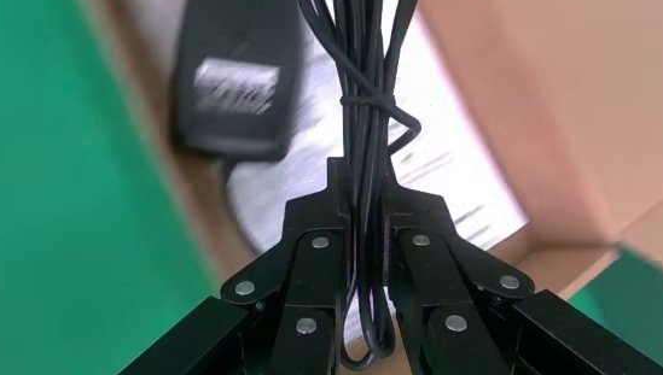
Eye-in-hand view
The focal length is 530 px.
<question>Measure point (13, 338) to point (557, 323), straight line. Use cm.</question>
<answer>Roughly 21 centimeters</answer>
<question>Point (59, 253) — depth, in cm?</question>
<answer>Roughly 23 centimeters</answer>
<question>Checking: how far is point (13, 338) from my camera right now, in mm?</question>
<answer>Roughly 214 millimeters</answer>
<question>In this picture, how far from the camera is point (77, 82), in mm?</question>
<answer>Roughly 248 millimeters</answer>
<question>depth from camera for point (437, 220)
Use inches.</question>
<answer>Roughly 5 inches</answer>
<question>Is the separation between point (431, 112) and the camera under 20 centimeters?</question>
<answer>No</answer>
